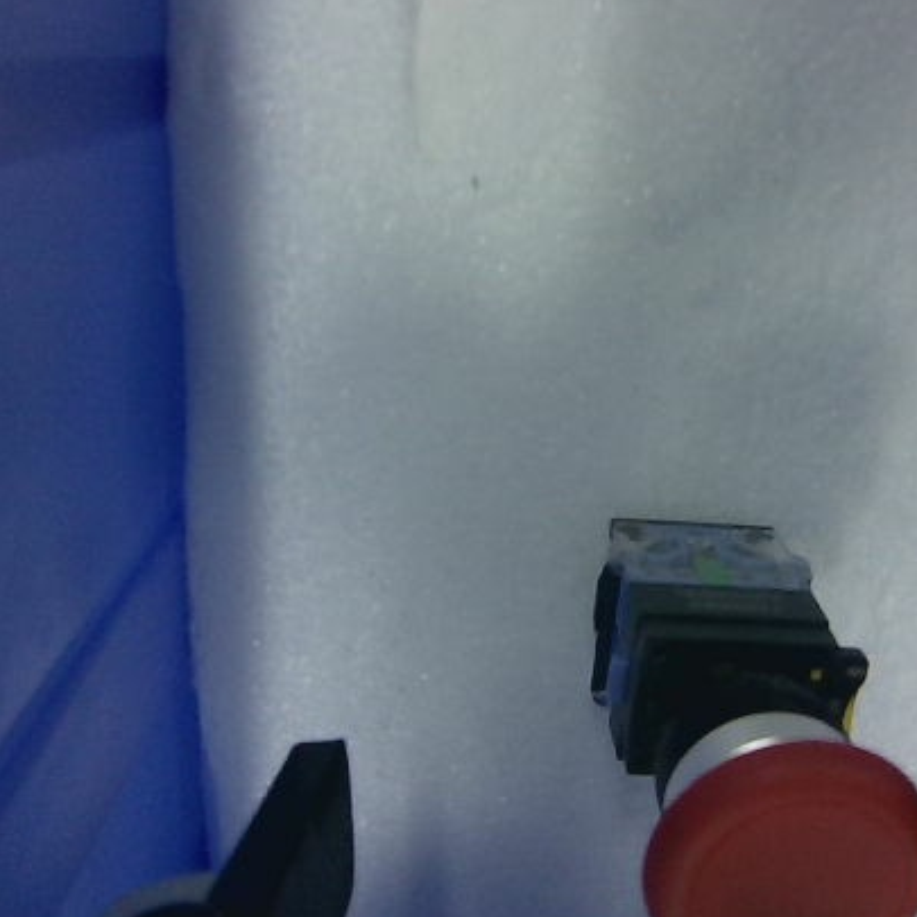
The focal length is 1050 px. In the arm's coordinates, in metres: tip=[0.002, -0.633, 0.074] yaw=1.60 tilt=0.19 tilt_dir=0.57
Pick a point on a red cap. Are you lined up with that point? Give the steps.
Red cap: at (784, 843)
Going straight down, the gripper lands at: (662, 760)
Offset right in the image ≈ 0.010 m
Offset up in the image ≈ 0.009 m, after correcting for the viewing angle (in raw pixels, the point is below the landing spot)
Image right, in the arm's axes = (cos(yaw), sin(yaw)) = (cos(1.60), sin(1.60)) = (-0.029, 1.000)
Image up, in the arm's axes = (-sin(yaw), cos(yaw)) = (-1.000, -0.029)
Move = offset right · image right + offset up · image up = 0.010 · (-0.029, 1.000) + 0.009 · (-1.000, -0.029) = (-0.009, 0.010) m
Goal = tip + move = (0.002, -0.633) + (-0.009, 0.010) = (-0.007, -0.623) m
Length of the move = √((-0.009)² + 0.010²) = 0.013 m
Lined up (within 0.02 m)? 0.013 < 0.02, so yes
